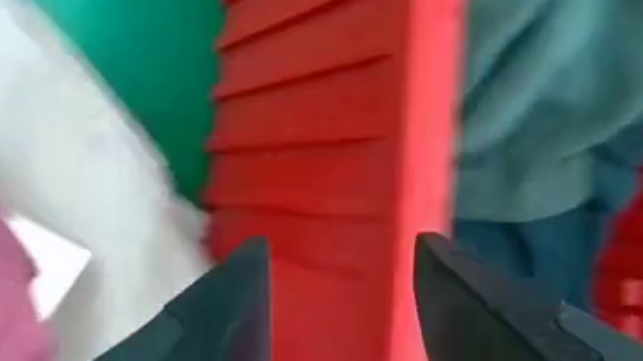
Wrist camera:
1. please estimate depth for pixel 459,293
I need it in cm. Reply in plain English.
Relative to the camera, pixel 459,293 sits at a depth of 8.4 cm.
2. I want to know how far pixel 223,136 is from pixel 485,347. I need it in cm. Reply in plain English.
The Euclidean distance from pixel 223,136 to pixel 485,347 measures 27.0 cm.
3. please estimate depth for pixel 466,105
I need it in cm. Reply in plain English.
The distance from the camera to pixel 466,105 comes out to 30.7 cm.
